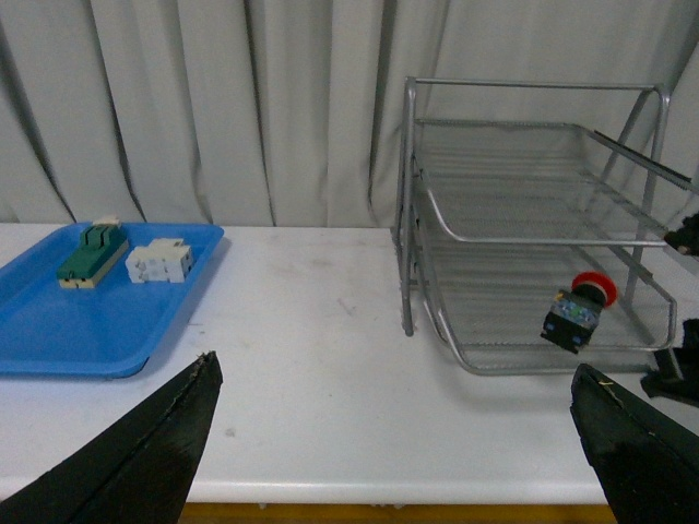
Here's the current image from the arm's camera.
Prompt: How far back from the lens is pixel (91, 421)? Use cm. Number only.
Response: 40.0

Prompt: Given the point at (578, 311) and the white counter at (318, 372), return the one closer to the camera.
Response: point at (578, 311)

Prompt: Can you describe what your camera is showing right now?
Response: A white table in front of a pale curtain holds a blue tray with two small blocks and a two-level metal rack with a dark, red-topped object on its lower level.

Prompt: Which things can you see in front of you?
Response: Tray, two blocks, metal rack, red-topped dark object, table, curtain

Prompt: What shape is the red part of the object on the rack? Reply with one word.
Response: Round

Prompt: Is distance camera to pixel (160, 326) smaller than 20 cm? Yes or no?
Response: No.

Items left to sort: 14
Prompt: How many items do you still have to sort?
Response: 14 items

Prompt: From this vantage point, how far off is pixel (296, 112)? Use cm. Number only.
Response: 63.2

